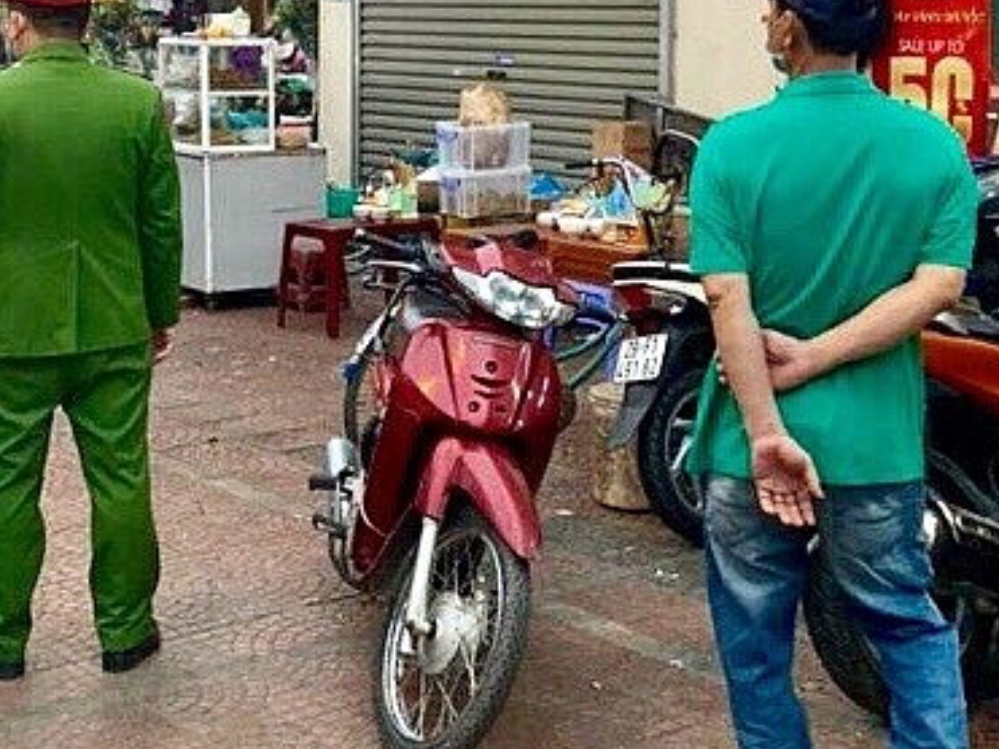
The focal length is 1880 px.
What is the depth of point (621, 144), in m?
9.31
